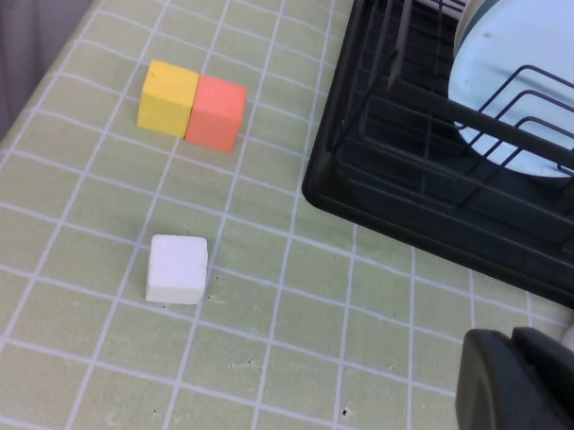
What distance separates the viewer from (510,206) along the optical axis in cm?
48.8

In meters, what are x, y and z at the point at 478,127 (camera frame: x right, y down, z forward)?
(0.120, -0.055, 0.363)

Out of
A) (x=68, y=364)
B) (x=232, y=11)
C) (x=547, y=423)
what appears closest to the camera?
(x=547, y=423)

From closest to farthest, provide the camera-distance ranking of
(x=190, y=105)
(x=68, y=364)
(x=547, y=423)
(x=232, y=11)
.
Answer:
(x=547, y=423) → (x=68, y=364) → (x=190, y=105) → (x=232, y=11)

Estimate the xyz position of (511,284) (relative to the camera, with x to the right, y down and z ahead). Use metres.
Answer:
(0.184, 0.058, 0.473)

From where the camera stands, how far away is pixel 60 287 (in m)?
0.358

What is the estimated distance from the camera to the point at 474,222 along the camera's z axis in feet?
1.516

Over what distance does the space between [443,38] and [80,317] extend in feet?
1.560

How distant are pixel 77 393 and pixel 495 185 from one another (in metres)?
0.373

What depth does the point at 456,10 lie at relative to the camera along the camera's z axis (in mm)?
660

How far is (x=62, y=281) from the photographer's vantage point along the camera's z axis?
0.361 m

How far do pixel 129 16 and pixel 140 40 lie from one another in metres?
0.032

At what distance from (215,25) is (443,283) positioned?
323 mm

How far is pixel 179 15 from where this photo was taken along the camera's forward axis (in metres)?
0.549

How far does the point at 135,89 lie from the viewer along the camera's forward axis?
1.563 ft

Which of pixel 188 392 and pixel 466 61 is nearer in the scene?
pixel 188 392

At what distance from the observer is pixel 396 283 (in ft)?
1.442

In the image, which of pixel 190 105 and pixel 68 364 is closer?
pixel 68 364

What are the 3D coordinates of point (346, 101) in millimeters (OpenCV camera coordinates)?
(51, -98, 496)

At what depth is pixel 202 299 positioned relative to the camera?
382 mm

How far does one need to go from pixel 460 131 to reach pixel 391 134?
6.2 cm

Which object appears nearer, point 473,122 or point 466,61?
point 473,122

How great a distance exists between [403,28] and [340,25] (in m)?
0.244
